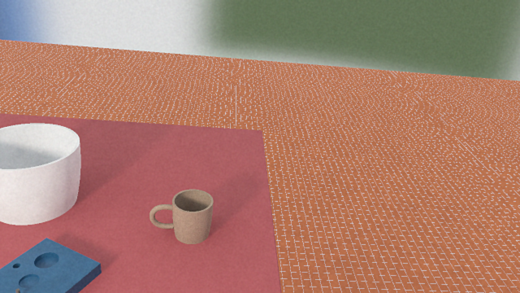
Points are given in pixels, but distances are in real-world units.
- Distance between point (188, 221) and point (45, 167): 26 centimetres
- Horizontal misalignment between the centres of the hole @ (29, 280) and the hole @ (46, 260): 5 centimetres
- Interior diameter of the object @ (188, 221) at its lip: 7 centimetres
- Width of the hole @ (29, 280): 3 centimetres
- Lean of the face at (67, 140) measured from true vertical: 2°
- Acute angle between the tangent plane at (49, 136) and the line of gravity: 3°
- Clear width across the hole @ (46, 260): 4 centimetres
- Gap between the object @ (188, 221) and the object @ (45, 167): 17 centimetres
